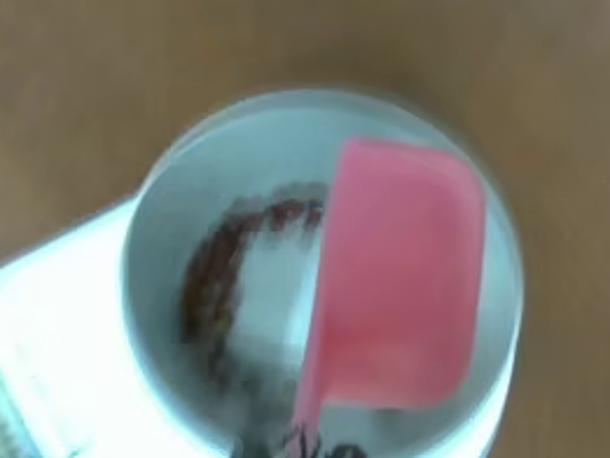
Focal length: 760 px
Prompt: Measure the pink scoop at column 391, row 344 for me, longest side. (in centimeters) Number only.
Response: 3.9

Prompt: need width of the pink scoop at column 391, row 344
(in centimeters) Number only.
Response: 2.3

Prompt: Is it the pink scoop at column 391, row 344 or the bowl at column 260, row 148 that's farther from the camera?
Response: bowl

Prompt: Can you measure the bowl at column 260, row 148 to the pink scoop at column 391, row 344 in centimeters? Number only.
Response: 15.9

